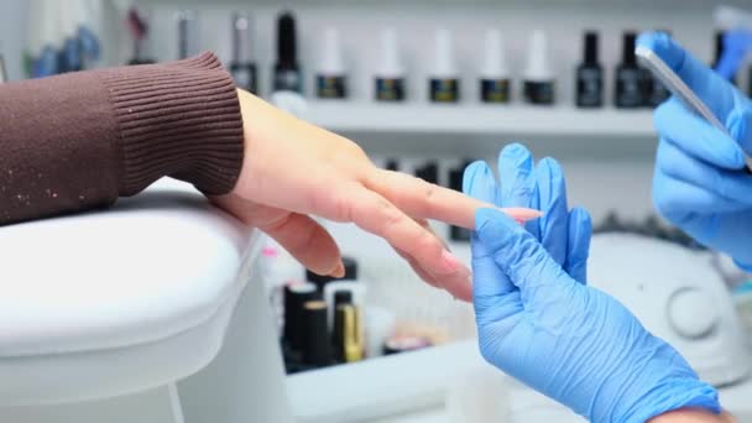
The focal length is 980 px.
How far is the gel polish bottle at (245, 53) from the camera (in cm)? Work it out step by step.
Endpoints: (238, 12), (249, 91)
True size ≈ 12.0 cm
Size in pixels = sqrt((249 - 238)^2 + (91 - 12)^2) = 80 px
Depth = focal length * true size / size in pixels = 980 * 12.0 / 80 = 147.0 cm
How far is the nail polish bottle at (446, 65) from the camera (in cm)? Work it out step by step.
Endpoints: (444, 28), (444, 103)
True size ≈ 11.3 cm
Size in pixels = 103 - 28 = 75 px
Depth = focal length * true size / size in pixels = 980 * 11.3 / 75 = 147.7 cm
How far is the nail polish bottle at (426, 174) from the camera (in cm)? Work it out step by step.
Endpoints: (413, 172), (438, 172)
True size ≈ 3.7 cm
Size in pixels = 438 - 413 = 25 px
Depth = focal length * true size / size in pixels = 980 * 3.7 / 25 = 145.0 cm
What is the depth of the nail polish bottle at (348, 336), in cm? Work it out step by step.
Endpoints: (347, 303), (352, 362)
True size ≈ 6.1 cm
Size in pixels = sqrt((352 - 347)^2 + (362 - 303)^2) = 59 px
Depth = focal length * true size / size in pixels = 980 * 6.1 / 59 = 101.3 cm
